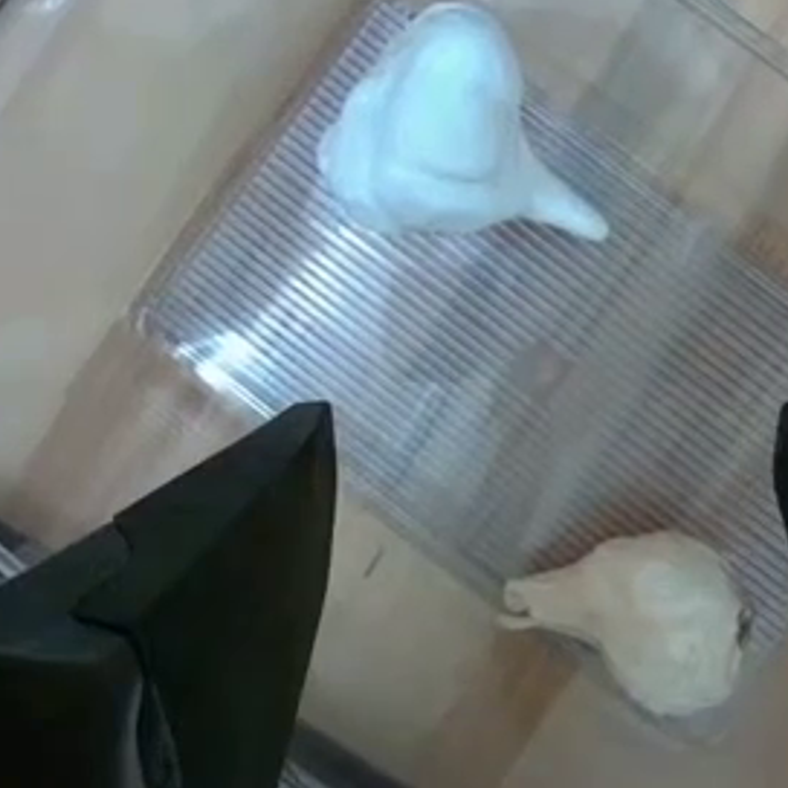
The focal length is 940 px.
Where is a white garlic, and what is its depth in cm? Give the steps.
Pixel: (644, 598)
Edge pixels: (571, 565), (741, 665)
Size in the image = √((741 - 571)² + (665 - 565)²) = 197 px
Real size ≈ 4.7 cm
Depth = focal length × real size / size in the image = 940 × 4.7 / 197 = 22.4 cm
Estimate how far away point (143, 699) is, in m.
0.060
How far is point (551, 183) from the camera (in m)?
0.244
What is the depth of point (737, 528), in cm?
26.2
